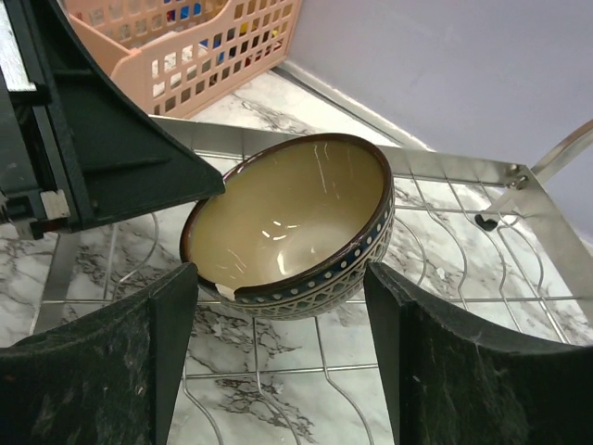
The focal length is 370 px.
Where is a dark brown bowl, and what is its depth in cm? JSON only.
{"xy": [292, 227], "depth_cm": 21.8}
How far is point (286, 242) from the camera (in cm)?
21.5
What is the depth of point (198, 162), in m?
0.192
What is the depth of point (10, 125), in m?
0.116
